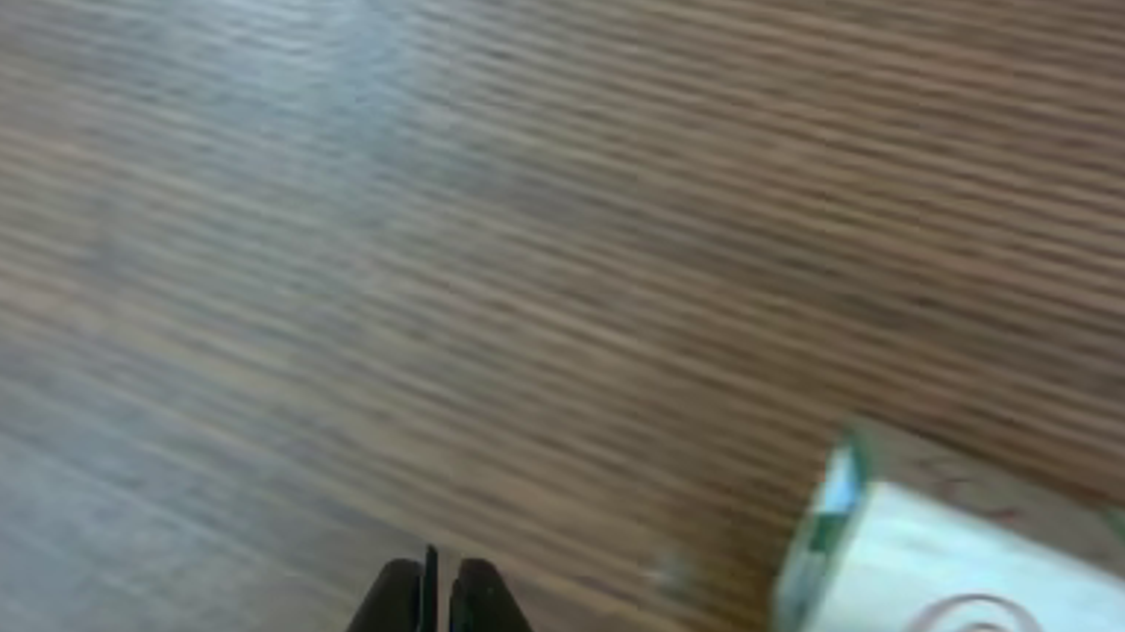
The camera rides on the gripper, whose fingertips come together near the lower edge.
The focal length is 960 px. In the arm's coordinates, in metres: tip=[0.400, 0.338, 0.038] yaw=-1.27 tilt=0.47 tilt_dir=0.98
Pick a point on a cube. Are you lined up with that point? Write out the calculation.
Cube: pixel (982, 615)
Where the gripper would land: (540, 472)
Gap right in the picture: about 0.051 m
Gap up in the picture: about 0.000 m
Picture right, in the arm's axes = (cos(yaw), sin(yaw)) = (cos(-1.27), sin(-1.27)) = (0.296, -0.955)
Picture up, in the arm's axes = (-sin(yaw), cos(yaw)) = (0.955, 0.296)
Move = gap right * picture right + gap up * picture up = 0.051 * (0.296, -0.955) + 0.000 * (0.955, 0.296) = (0.015, -0.049) m
Goal = tip + move = (0.400, 0.338) + (0.015, -0.049) = (0.415, 0.289) m
Length of the move = sqrt(0.015^2 + (-0.049)^2) = 0.051 m
Lined up (within 0.02 m)? 0.051 >= 0.02, so no
